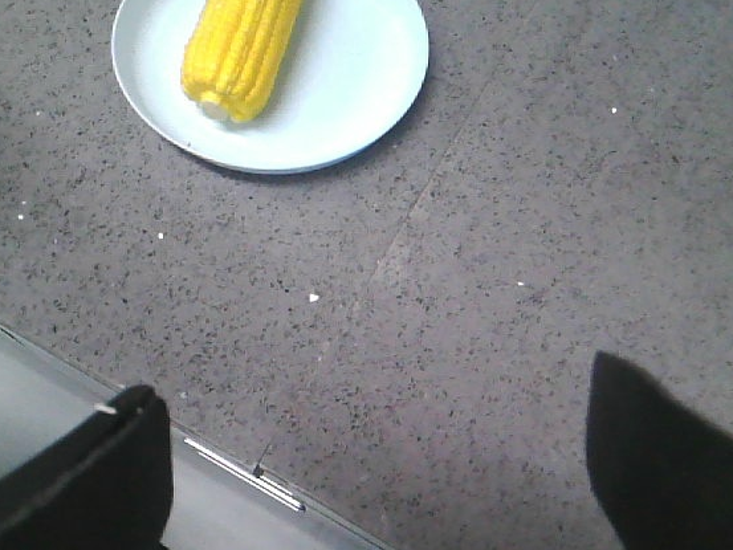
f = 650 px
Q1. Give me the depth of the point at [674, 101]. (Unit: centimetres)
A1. around 41.3 cm

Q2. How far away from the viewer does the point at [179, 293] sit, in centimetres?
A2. around 33.6 cm

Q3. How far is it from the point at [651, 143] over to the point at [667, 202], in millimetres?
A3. around 41 mm

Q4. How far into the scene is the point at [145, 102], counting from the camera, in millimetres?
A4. around 368 mm

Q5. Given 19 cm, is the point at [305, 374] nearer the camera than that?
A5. no

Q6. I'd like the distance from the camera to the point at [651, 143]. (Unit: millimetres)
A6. around 398 mm

